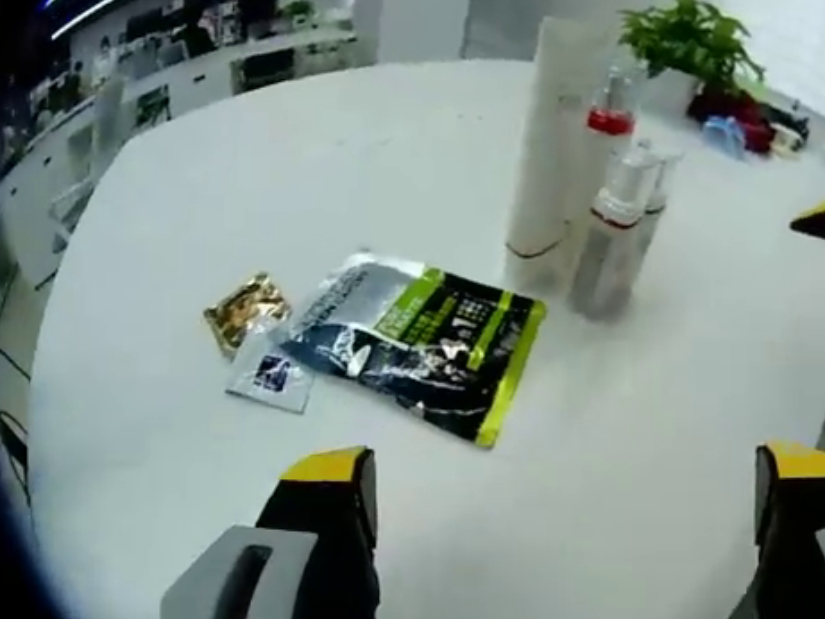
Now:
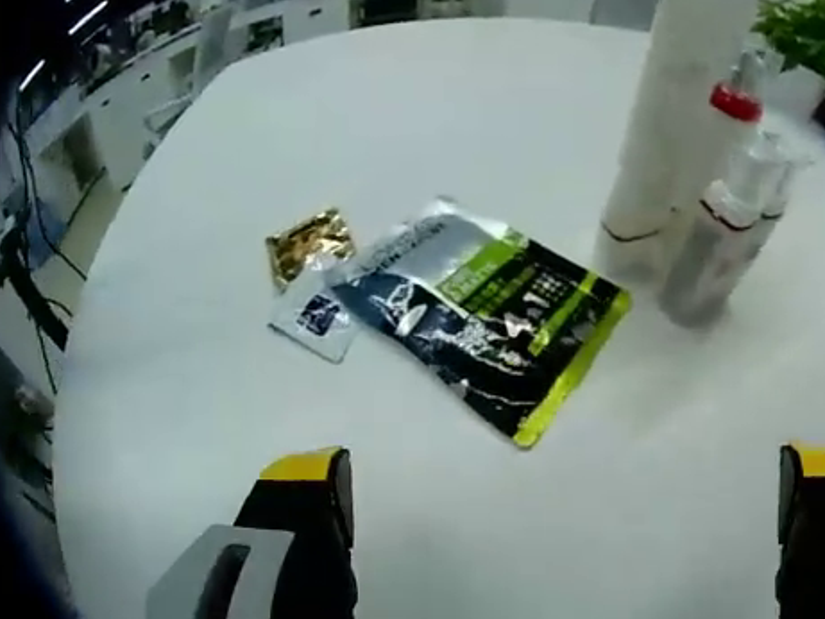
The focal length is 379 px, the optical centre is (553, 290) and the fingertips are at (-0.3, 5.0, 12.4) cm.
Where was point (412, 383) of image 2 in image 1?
[374, 415]
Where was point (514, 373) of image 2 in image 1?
[460, 388]
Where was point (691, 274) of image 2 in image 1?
[593, 274]
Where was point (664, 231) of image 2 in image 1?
[563, 242]
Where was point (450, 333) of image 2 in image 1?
[396, 366]
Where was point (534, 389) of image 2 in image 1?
[481, 397]
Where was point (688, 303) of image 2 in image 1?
[594, 299]
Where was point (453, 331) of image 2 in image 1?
[399, 363]
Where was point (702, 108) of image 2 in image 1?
[581, 131]
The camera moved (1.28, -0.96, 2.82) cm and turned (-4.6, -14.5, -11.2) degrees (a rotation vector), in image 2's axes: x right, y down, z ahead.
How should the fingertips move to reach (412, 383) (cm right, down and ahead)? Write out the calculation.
Same point in image 1: (374, 415)
Lens distortion: too large to triangulate
Estimated depth ≈ 18.0 cm
Right of the camera ≈ -7.2 cm
Down from the camera ≈ 4.8 cm
From the fingertips = (right, down, depth) - fingertips = (-7.2, 4.8, 18.0) - (-0.3, 5.0, 12.4) = (-6.9, -0.2, 5.6) cm
Would the fingertips close on that exact spot? no
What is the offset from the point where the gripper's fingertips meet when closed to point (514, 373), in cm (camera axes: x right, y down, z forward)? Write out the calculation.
Same point in image 1: (460, 388)
Lens distortion: too large to triangulate
Estimated depth ≈ 19.1 cm
Right of the camera = (x - centre x) · depth / focal length = (514 - 553) · 19.1 / 379 = -2.0 cm
Down from the camera = (y - centre y) · depth / focal length = (373 - 290) · 19.1 / 379 = 4.2 cm
From the fingertips = (right, down, depth) - fingertips = (-2.0, 4.2, 19.1) - (-0.3, 5.0, 12.4) = (-1.7, -0.8, 6.7) cm
Would the fingertips close on that exact spot? no
